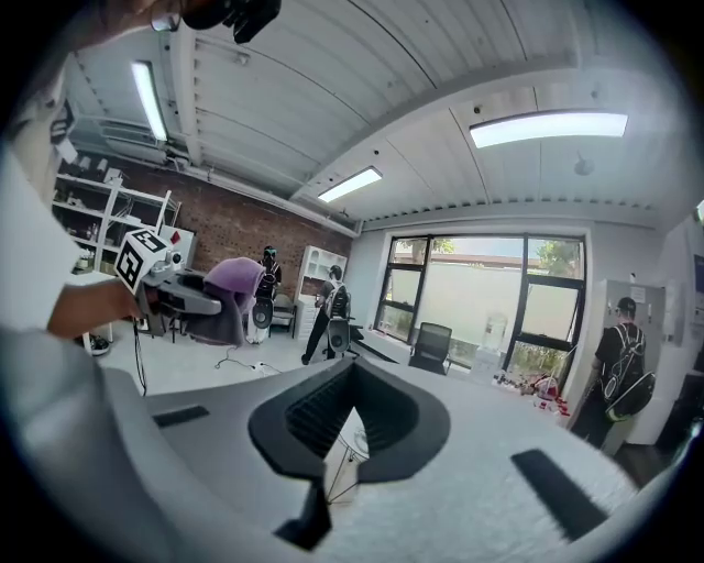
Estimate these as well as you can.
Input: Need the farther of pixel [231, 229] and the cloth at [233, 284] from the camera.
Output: Looking at pixel [231, 229] and the cloth at [233, 284], the one further back is pixel [231, 229].
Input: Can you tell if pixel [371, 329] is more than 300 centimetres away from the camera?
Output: yes
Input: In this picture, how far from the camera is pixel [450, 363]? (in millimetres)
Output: Relative to the camera, pixel [450, 363] sits at a depth of 1829 millimetres.
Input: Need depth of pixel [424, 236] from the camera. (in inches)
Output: Pixel [424, 236] is at a depth of 130 inches.
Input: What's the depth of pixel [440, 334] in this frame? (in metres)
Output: The camera sees pixel [440, 334] at a depth of 2.29 metres.
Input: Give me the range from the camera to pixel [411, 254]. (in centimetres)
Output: The depth of pixel [411, 254] is 349 centimetres.
